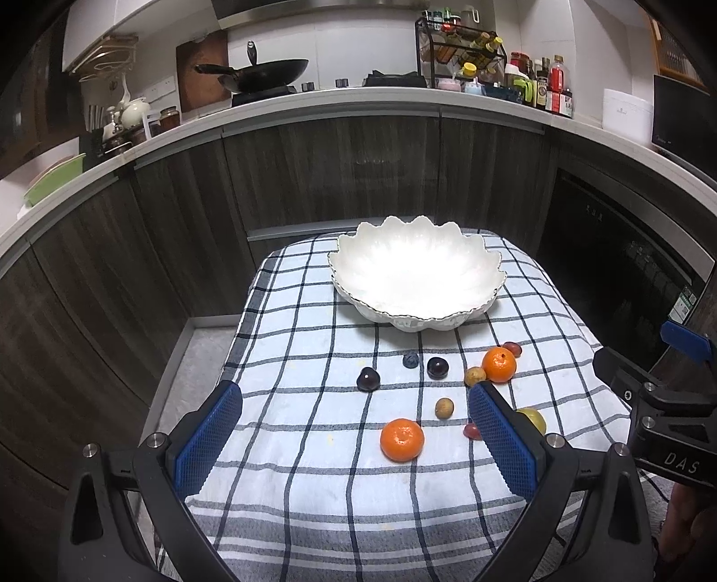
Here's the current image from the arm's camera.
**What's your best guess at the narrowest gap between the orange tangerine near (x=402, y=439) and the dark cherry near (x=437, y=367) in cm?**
7.7 cm

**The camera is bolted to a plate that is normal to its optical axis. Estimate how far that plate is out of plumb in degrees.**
39 deg

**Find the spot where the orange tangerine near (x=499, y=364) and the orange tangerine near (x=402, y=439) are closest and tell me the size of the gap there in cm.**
11.6 cm

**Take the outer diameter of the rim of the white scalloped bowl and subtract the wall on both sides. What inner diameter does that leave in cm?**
27.1 cm

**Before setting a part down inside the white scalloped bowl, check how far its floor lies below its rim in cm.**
6.1 cm

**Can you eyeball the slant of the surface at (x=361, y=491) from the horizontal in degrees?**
0 deg

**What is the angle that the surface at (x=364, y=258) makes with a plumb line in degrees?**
44 deg

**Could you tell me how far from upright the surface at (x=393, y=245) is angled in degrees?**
45 deg

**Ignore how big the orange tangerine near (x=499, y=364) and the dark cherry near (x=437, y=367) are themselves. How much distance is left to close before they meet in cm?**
4.7 cm

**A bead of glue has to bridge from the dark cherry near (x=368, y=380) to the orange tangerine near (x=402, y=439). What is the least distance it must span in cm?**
6.1 cm

